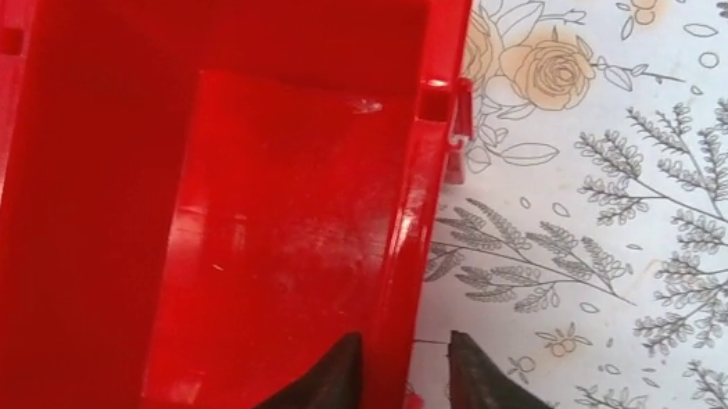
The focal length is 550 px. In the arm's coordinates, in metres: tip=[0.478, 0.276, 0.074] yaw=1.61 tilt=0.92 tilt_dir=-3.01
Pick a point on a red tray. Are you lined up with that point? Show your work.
Red tray: at (211, 143)
Going straight down, the gripper lands at: (405, 345)
Gap right in the image ≈ -0.079 m
Gap up in the image ≈ 0.071 m
Image right, in the arm's axes = (cos(yaw), sin(yaw)) = (cos(1.61), sin(1.61)) = (-0.039, 0.999)
Image up, in the arm's axes = (-sin(yaw), cos(yaw)) = (-0.999, -0.039)
Move = gap right * image right + gap up * image up = -0.079 * (-0.039, 0.999) + 0.071 * (-0.999, -0.039) = (-0.068, -0.082) m
Target = tip + move = (0.478, 0.276) + (-0.068, -0.082) = (0.410, 0.194) m
Distance to move = sqrt((-0.068)^2 + (-0.082)^2) = 0.107 m
Lined up (within 0.02 m)? 0.107 >= 0.02, so no
